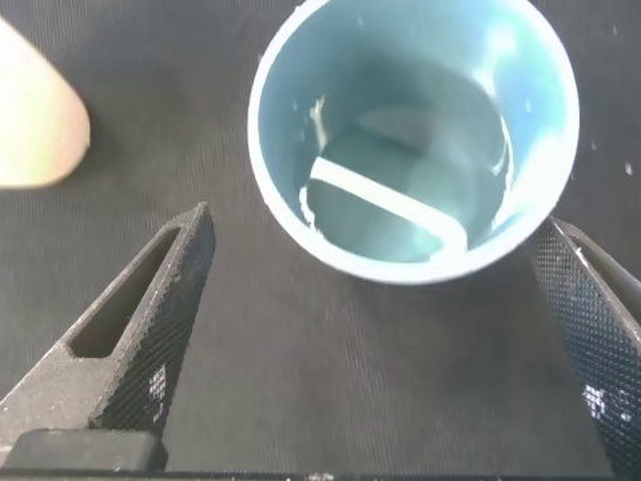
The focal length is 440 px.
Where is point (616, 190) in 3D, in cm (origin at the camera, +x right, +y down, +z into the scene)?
(12.9, -2.2, 18.2)

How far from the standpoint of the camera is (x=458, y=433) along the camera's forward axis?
17.9cm

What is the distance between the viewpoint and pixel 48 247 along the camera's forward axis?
0.703 ft

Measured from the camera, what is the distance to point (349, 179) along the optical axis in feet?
0.61

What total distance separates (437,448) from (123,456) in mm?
151

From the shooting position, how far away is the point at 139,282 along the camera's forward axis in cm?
10.0

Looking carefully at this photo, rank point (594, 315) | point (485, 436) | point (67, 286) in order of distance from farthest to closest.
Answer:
point (67, 286), point (485, 436), point (594, 315)

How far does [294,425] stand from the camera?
0.620 feet

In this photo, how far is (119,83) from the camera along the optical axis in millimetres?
221

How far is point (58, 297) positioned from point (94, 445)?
171 mm

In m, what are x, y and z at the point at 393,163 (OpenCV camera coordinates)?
(0.031, -0.033, 0.184)

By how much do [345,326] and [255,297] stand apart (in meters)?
0.04

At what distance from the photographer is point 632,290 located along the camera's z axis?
0.299 feet

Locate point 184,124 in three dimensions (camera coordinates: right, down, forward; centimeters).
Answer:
(-6.5, -5.6, 21.4)

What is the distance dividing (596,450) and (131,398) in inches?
7.26

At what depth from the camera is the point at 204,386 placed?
0.645 feet

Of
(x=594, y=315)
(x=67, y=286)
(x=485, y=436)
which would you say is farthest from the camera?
(x=67, y=286)

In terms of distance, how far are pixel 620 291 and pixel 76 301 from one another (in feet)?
0.71

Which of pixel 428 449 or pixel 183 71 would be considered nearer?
pixel 428 449

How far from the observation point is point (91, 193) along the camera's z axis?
21.5 cm

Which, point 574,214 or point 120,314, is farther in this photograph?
point 574,214

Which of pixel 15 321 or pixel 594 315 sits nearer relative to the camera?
pixel 594 315

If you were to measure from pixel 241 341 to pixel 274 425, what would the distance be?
4.0cm
